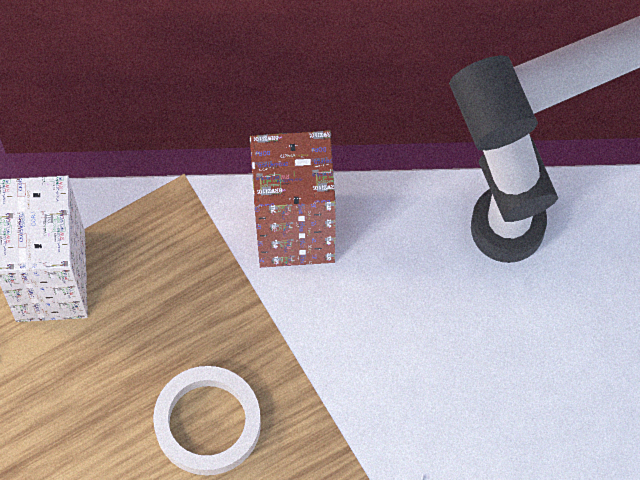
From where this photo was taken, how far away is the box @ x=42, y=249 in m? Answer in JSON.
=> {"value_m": 2.31}
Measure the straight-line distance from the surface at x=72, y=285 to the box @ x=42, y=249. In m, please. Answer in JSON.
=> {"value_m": 0.07}
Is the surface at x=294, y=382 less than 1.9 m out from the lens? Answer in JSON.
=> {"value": false}
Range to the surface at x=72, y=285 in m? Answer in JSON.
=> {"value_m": 2.36}
